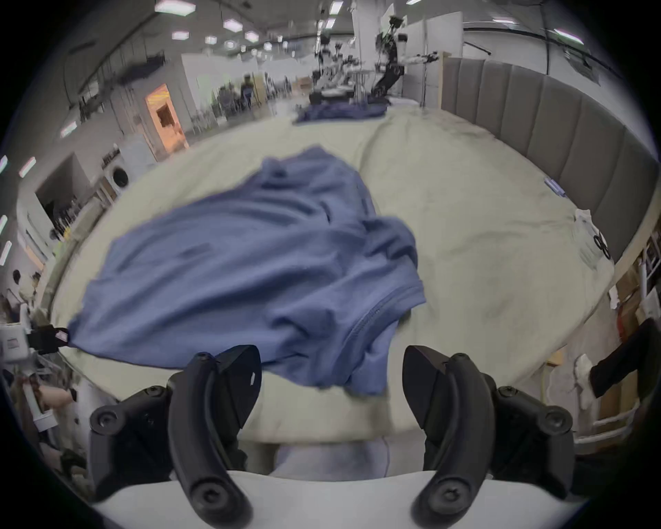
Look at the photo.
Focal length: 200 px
Point column 272, row 202 has a depth from the camera of 22.3 centimetres.
Point column 174, row 160 has a depth from the camera of 70.4 centimetres.
Point column 282, row 365 has a depth from the camera of 14.2 centimetres.
